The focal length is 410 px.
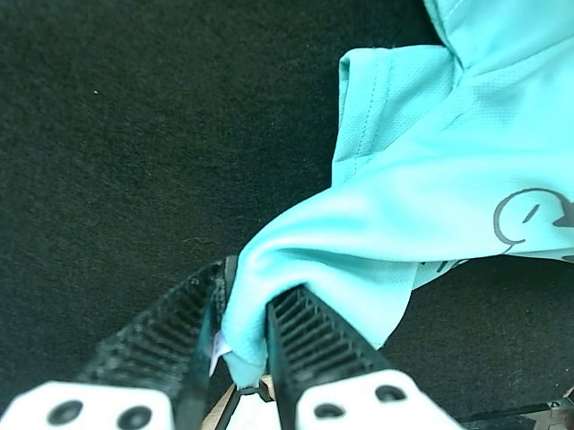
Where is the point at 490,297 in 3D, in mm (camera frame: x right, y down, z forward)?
(111, 47, 213)

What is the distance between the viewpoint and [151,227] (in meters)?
0.20

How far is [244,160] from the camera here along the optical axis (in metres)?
0.19

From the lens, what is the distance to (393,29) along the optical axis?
17.1cm

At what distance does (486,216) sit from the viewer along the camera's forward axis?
0.466ft

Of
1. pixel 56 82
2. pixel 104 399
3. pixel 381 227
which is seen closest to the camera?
pixel 104 399

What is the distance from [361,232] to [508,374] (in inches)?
6.55

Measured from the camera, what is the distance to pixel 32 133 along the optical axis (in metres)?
0.19

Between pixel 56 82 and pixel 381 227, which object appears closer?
pixel 381 227

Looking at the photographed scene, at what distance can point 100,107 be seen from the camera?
18.3cm

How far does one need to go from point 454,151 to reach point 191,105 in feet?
0.36

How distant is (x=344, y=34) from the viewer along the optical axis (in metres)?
0.17

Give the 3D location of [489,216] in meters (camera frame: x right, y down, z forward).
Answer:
(0.074, 0.003, 0.142)

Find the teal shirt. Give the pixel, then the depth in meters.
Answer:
(421, 178), 0.134 meters

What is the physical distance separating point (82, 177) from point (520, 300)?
0.748ft

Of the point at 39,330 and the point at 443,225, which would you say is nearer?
the point at 443,225

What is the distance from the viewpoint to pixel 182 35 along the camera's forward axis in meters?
0.17

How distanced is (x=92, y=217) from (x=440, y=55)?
0.557 ft
